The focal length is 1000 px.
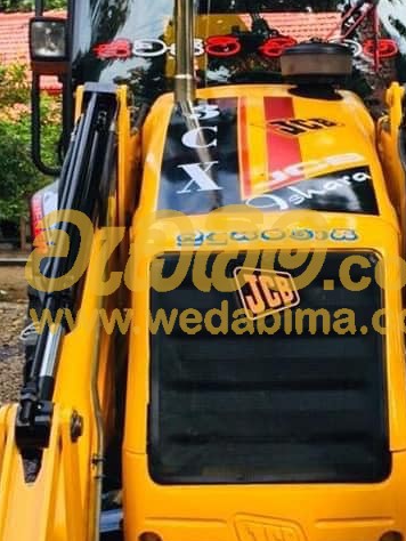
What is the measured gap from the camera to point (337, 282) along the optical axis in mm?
2865

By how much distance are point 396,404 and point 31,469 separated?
1.01m

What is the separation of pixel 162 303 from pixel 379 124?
4.08ft

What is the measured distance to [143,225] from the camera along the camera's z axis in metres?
3.04

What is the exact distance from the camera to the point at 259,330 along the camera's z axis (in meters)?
2.88

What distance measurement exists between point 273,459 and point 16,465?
71cm

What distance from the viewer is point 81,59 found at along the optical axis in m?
4.30

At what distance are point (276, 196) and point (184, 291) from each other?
0.43 m

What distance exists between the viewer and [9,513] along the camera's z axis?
2.48m

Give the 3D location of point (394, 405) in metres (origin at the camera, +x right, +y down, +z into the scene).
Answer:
(0.53, 0.38, 2.78)

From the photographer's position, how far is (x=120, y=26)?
13.9 ft

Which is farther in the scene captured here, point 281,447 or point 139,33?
point 139,33

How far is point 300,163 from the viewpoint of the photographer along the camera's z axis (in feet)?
10.3

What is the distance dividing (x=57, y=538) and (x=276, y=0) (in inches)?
105

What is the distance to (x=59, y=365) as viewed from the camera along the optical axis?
9.04 ft

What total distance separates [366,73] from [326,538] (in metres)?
2.16

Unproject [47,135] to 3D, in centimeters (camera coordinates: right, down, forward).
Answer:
(-195, -170, 1264)

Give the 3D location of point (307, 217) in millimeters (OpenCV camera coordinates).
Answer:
(309, -157, 2953)

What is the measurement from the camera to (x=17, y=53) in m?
17.5

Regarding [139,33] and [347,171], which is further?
[139,33]

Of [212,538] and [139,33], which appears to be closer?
[212,538]
